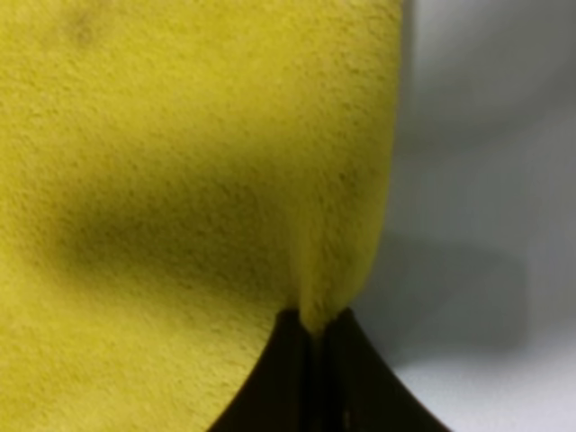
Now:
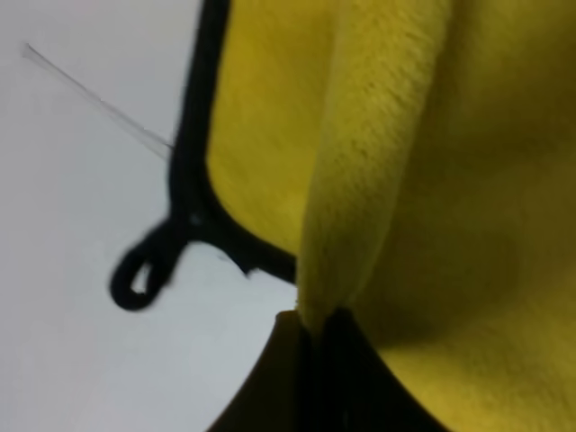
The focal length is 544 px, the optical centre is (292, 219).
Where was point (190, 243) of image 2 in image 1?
out of view
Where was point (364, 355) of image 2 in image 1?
on the gripper
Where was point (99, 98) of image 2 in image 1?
out of view
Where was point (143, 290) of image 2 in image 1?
out of view
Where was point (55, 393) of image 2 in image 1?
out of view
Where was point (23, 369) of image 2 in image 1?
out of view
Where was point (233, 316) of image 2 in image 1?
out of view
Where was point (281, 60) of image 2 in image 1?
out of view
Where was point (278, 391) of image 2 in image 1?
on the gripper
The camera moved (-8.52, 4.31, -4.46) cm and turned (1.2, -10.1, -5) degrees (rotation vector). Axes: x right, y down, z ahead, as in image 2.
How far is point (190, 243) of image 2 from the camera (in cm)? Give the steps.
Match in image 1: out of view, so can't triangulate
Depth: about 21.6 cm
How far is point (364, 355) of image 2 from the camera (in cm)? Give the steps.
Match in image 1: it moves with the camera, so can't triangulate
Depth: about 9.9 cm
